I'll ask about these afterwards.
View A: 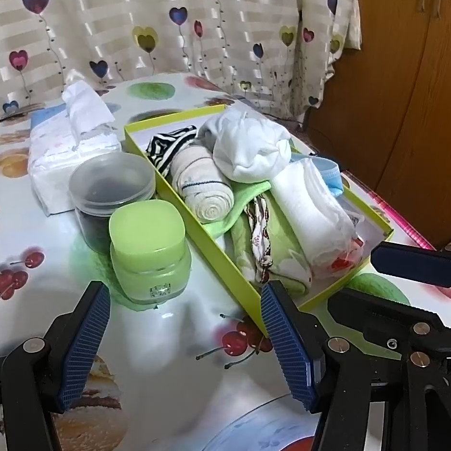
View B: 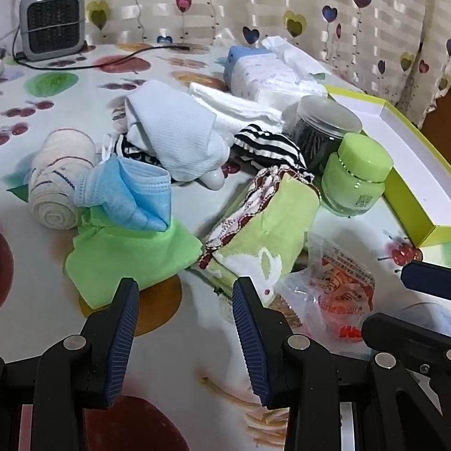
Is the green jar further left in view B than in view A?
no
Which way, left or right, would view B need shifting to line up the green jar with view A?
left
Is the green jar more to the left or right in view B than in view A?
right
